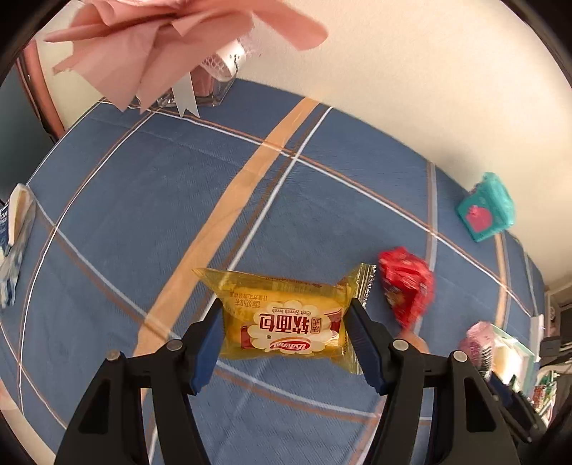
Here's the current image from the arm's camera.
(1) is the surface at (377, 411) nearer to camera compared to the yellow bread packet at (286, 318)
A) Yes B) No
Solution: B) No
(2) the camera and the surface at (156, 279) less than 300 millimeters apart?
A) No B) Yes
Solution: B) Yes
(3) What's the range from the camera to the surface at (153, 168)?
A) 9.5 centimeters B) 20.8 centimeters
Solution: B) 20.8 centimeters
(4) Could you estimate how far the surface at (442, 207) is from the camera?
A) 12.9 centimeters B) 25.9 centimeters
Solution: B) 25.9 centimeters
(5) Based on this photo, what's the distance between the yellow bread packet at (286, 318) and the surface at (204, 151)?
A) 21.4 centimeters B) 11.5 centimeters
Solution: A) 21.4 centimeters
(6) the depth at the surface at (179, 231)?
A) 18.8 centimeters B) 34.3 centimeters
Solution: A) 18.8 centimeters
